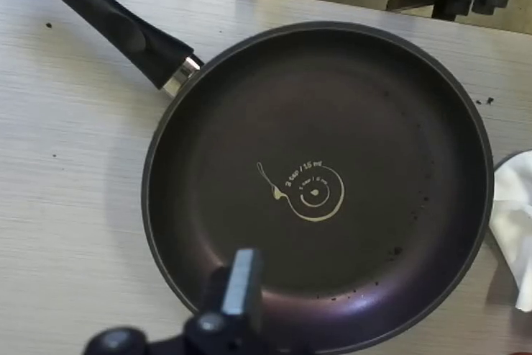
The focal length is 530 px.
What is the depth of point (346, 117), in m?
0.51
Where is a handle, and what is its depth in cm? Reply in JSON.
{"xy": [151, 48], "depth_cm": 42.7}
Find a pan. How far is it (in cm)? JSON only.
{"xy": [318, 163], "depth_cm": 52.4}
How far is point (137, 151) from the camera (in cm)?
50.5
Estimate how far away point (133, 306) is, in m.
0.56
